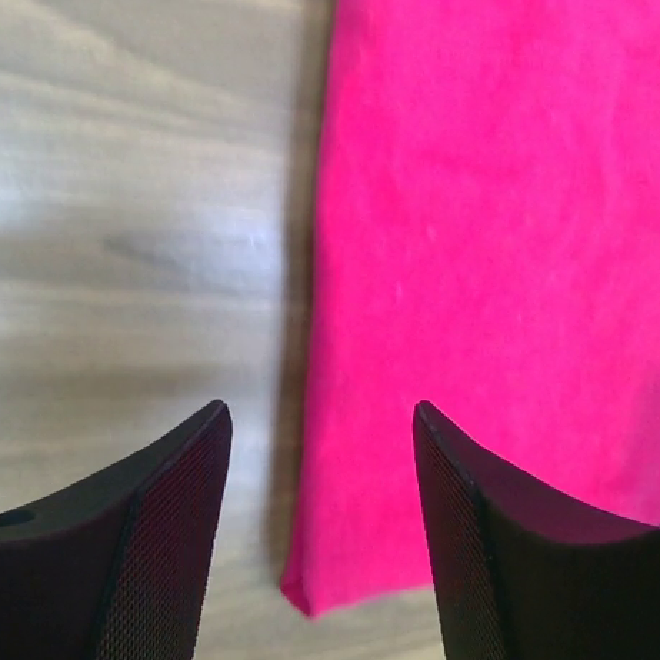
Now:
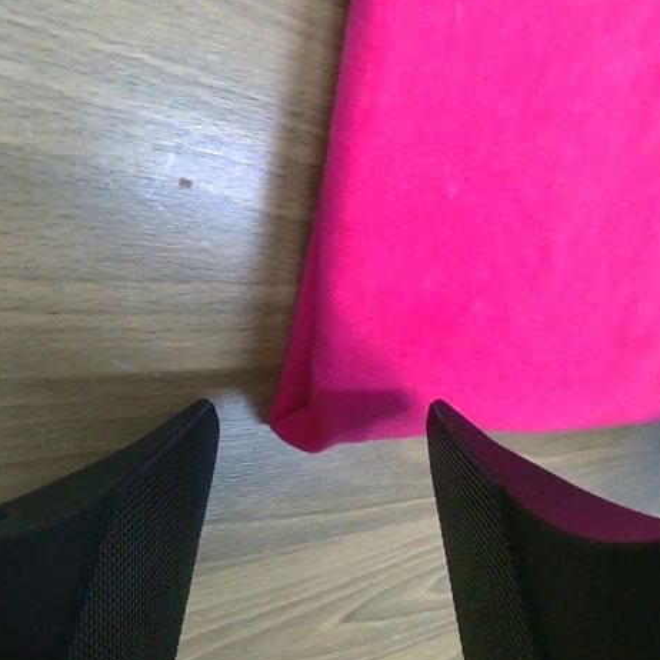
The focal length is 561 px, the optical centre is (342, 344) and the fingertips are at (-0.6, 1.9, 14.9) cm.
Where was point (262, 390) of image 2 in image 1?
[277, 568]
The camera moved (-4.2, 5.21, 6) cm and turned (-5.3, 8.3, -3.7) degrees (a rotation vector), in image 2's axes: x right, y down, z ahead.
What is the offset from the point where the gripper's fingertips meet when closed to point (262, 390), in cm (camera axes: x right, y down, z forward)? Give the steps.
Match in image 1: (277, 568)
Lens distortion: small
Corrected for the turn = (277, 568) rotated by (5.3, -8.3, 3.7) degrees = (183, 508)
Parallax in y = 508 - 390 = 118 px
Pixels from centre = 508 - 344 = 164 px
Depth = (focal length * move down - pixels from centre * move ahead) / parallax = (561 * 5.21 - 164 * 6) / 118 = (2922.81 - 984) / 118 = 1938.81 / 118 = 16.4 cm
Right of the camera = (x - centre x) * depth / focal length = (262 - 342) * 16.4 / 561 = -2.3 cm
Down from the camera = (y - centre y) * depth / focal length = (390 - 344) * 16.4 / 561 = 1.3 cm
From the fingertips = (right, down, depth) - fingertips = (-2.3, 1.3, 16.4) - (-0.6, 1.9, 14.9) = (-1.7, -0.6, 1.5) cm
Is that point where the fingertips would close? maybe
